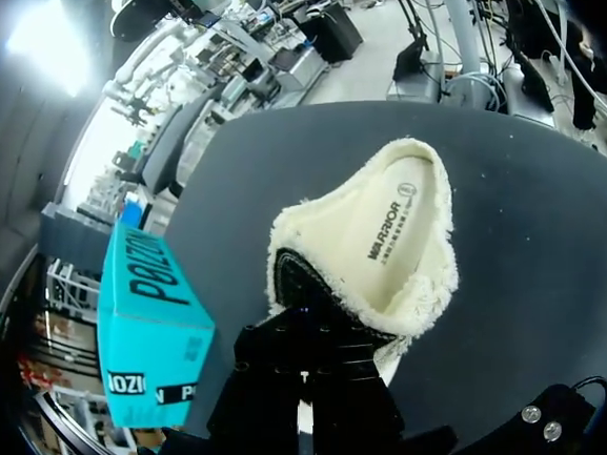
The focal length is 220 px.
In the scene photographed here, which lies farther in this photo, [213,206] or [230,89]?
[230,89]

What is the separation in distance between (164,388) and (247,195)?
1.156 ft

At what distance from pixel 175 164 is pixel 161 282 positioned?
918 mm

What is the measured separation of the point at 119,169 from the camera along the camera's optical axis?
331.5 cm

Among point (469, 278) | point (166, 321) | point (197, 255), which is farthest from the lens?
point (197, 255)

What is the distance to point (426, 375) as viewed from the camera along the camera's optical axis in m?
0.131

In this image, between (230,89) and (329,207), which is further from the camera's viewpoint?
(230,89)

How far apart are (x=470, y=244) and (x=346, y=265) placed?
11.1 cm

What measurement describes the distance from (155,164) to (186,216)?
113.4cm

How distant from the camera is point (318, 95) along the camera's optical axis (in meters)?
1.632

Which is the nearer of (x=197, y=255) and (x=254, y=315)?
(x=254, y=315)

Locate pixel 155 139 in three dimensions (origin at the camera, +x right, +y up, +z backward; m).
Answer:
(-1.949, 1.164, -2.281)

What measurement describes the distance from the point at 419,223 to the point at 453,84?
2.887 feet

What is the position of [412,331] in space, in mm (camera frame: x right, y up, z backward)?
(62, -59, -105)

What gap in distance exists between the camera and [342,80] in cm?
153.8

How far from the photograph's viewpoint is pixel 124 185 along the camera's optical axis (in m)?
3.596

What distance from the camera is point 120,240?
34.7 cm

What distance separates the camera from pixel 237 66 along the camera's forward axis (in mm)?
2868

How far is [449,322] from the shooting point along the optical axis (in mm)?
138

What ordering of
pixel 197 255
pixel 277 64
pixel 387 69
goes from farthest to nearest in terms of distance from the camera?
pixel 277 64 > pixel 387 69 > pixel 197 255

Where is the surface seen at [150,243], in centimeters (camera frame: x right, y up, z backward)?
(-36.6, -3.8, -44.3)

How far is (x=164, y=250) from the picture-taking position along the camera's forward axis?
45.8 centimetres

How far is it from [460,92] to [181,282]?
1.200 metres
